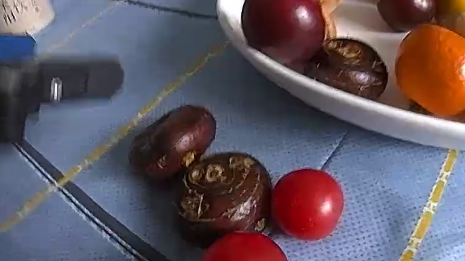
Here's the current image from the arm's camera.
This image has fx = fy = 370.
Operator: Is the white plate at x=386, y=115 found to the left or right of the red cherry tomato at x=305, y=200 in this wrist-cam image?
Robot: right
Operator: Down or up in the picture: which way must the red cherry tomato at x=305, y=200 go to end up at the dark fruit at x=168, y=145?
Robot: up
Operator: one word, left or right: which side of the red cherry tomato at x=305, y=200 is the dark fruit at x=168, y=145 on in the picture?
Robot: left
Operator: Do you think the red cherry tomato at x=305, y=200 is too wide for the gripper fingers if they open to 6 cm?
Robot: no
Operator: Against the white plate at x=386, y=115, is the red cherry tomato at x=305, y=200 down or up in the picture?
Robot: down
